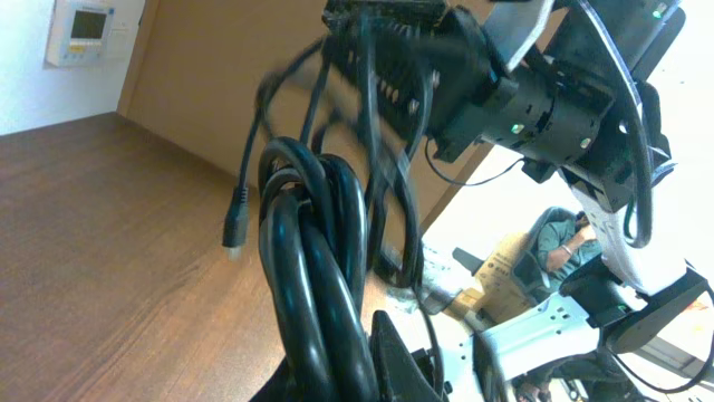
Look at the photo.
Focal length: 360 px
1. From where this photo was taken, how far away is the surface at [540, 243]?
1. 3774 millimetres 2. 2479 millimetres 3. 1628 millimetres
2
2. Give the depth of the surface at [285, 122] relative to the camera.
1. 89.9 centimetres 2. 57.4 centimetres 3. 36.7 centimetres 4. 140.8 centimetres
1
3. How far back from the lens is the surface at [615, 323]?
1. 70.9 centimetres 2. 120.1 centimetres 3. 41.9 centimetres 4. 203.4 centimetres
3
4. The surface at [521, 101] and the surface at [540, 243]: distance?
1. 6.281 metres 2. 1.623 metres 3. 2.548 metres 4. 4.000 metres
3
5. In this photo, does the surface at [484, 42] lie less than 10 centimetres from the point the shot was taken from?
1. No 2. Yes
1
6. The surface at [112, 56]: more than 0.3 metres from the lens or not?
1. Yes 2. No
1
